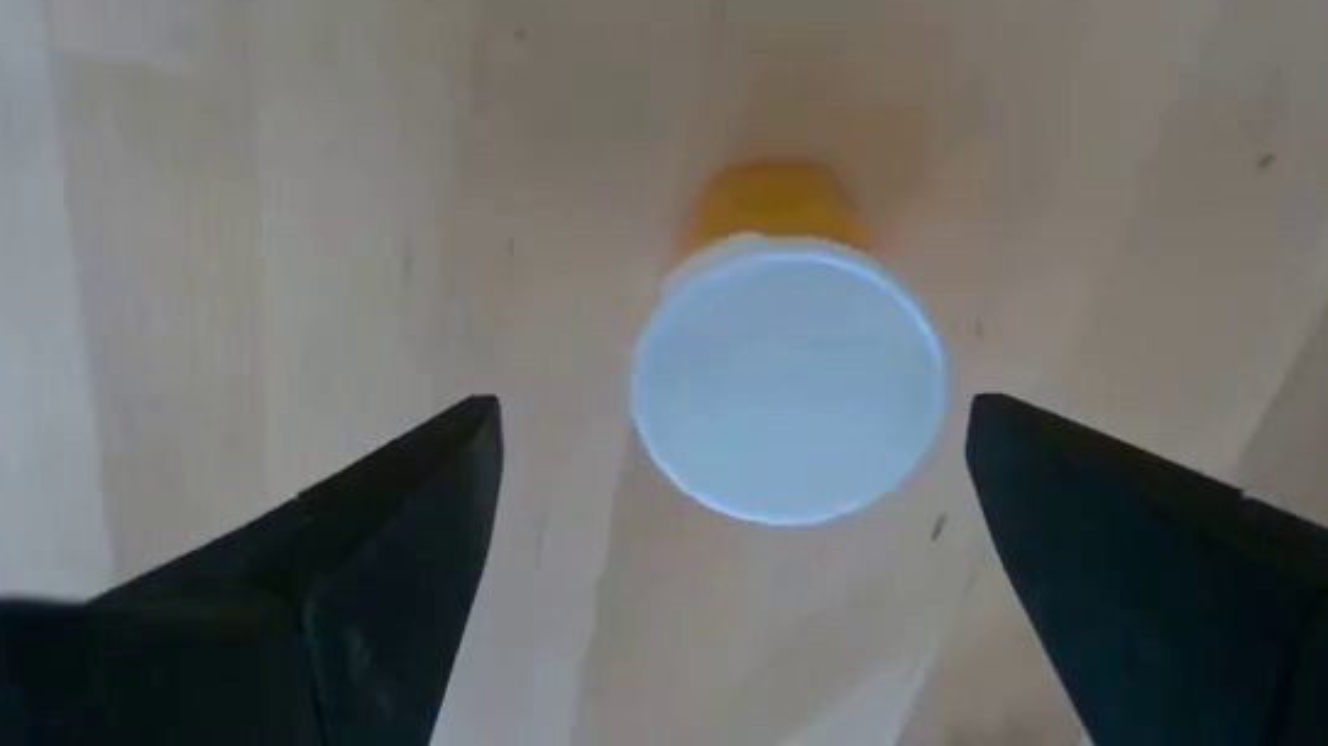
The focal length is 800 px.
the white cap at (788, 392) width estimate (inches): 1.7
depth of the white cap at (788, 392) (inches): 4.5
